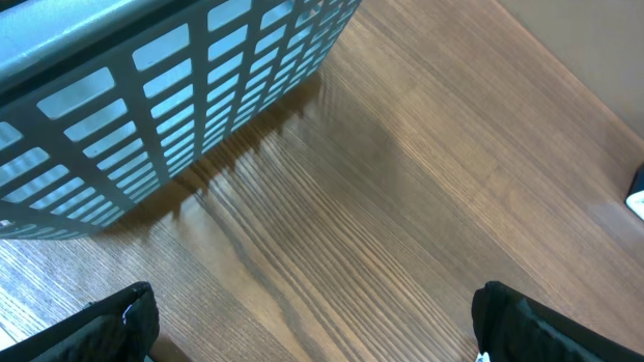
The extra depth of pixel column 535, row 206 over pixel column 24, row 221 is 11.6 inches.
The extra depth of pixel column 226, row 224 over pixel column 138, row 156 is 5.2 inches.
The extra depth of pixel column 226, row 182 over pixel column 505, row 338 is 10.9 inches.
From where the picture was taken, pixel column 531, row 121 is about 20.7 inches away.
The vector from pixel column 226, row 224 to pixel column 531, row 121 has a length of 19.0 inches.
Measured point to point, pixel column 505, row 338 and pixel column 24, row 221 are 9.0 inches apart.
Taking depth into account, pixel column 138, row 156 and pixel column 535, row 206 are 19.5 inches apart.
